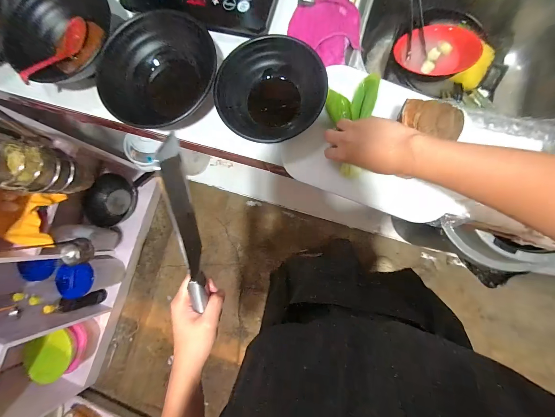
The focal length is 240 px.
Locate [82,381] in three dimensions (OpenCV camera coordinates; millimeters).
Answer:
(-972, 864, 1207)

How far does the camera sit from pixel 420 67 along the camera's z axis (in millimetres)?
487

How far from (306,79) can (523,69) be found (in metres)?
0.53

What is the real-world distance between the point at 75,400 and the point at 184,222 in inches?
39.38

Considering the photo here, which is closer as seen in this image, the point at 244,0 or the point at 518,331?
the point at 244,0

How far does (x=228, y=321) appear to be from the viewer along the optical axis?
126.7 cm

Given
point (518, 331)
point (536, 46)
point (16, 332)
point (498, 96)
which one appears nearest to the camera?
point (536, 46)

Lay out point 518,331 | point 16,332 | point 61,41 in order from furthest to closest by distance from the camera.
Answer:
point 518,331
point 16,332
point 61,41

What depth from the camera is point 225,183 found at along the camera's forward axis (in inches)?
53.15

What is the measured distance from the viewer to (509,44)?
54.2cm

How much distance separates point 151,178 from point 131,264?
47.8cm

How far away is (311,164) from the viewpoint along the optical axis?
408mm

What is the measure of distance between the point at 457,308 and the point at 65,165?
5.550 feet

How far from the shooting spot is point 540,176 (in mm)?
203

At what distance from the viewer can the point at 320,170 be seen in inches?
15.97

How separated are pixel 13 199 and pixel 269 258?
3.662ft

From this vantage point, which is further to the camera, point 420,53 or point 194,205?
point 194,205

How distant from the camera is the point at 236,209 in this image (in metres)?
1.34

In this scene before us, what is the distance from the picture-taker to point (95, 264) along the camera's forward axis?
111.5 cm

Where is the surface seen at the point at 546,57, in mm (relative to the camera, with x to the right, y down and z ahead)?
(549, -309, 495)

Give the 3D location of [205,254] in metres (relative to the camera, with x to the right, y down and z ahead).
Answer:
(-0.398, 0.252, 1.333)

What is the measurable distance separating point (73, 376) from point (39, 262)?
0.59 m

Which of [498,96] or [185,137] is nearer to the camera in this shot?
[185,137]
